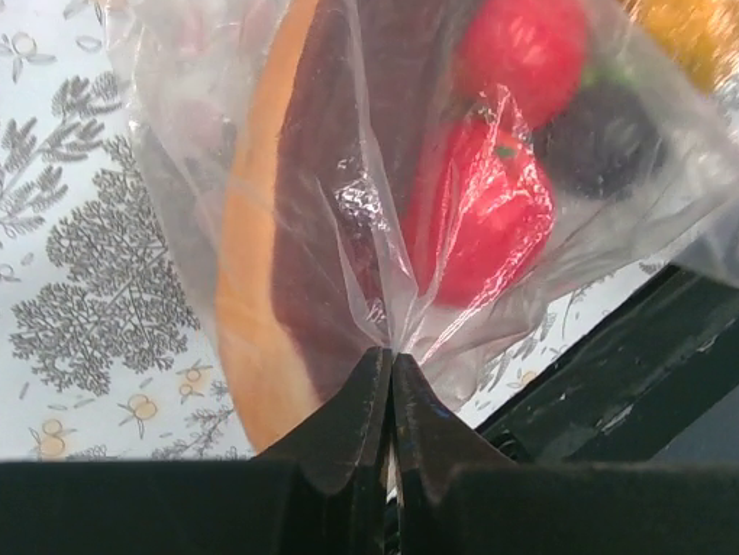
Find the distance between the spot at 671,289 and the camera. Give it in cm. 36.8 cm
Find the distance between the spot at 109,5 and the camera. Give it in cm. 24.2 cm
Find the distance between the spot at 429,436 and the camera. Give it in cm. 8.6 cm
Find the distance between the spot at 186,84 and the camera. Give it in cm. 25.9 cm
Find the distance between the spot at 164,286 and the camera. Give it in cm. 28.1 cm
